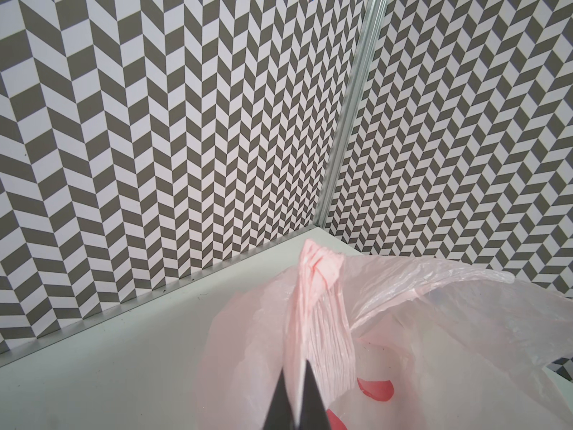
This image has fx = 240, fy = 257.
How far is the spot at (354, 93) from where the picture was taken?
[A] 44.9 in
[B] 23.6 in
[B]
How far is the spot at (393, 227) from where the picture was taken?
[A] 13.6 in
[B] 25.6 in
[B]
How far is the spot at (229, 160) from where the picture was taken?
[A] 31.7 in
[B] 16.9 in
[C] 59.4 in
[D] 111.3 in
[B]
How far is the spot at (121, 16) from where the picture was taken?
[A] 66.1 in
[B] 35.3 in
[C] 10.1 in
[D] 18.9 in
[C]
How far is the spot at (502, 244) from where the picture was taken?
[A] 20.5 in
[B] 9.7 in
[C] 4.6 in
[A]
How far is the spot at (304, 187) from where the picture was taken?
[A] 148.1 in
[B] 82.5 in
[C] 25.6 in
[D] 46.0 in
[C]
